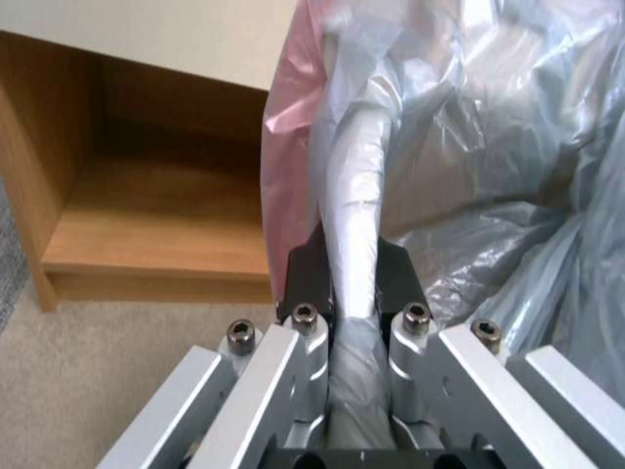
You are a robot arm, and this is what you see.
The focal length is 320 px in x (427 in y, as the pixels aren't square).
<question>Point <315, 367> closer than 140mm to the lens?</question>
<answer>yep</answer>
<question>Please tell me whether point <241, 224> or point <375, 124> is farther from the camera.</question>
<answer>point <241, 224></answer>
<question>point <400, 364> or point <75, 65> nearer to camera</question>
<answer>point <400, 364></answer>
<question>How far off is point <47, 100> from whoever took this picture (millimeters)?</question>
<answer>373mm</answer>
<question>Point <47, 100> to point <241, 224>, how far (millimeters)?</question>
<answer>269mm</answer>
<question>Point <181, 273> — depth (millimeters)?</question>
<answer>437mm</answer>
